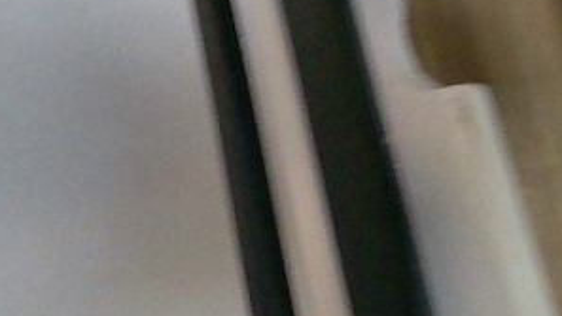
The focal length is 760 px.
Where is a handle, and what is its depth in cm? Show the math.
Pixel: (386, 294)
Edges: (228, 175), (383, 140)
Size in pixels = sqrt((383 - 228)**2 + (175 - 140)**2) = 159 px
True size ~ 3.8 cm
Distance from the camera = focal length * true size / size in pixels = 760 * 3.8 / 159 = 18.2 cm
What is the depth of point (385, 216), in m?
0.174
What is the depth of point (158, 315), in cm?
32.2
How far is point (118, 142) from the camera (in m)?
0.343
